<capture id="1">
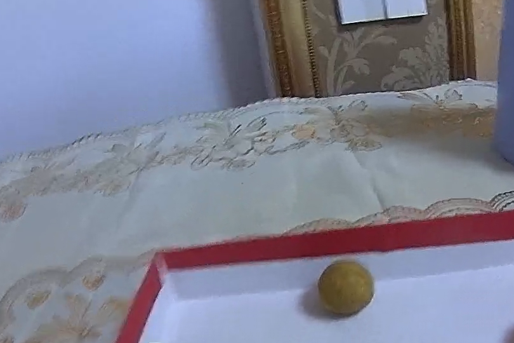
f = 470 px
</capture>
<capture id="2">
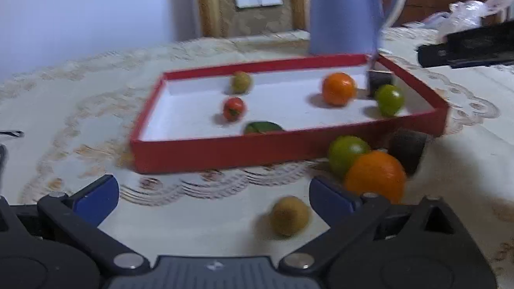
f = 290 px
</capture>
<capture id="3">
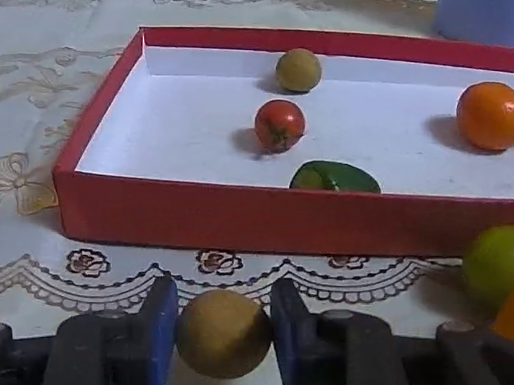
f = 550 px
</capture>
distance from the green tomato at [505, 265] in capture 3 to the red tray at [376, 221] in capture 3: 2.1 inches
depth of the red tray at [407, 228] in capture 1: 9.9 inches
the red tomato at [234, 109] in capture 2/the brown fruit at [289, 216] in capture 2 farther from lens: the red tomato
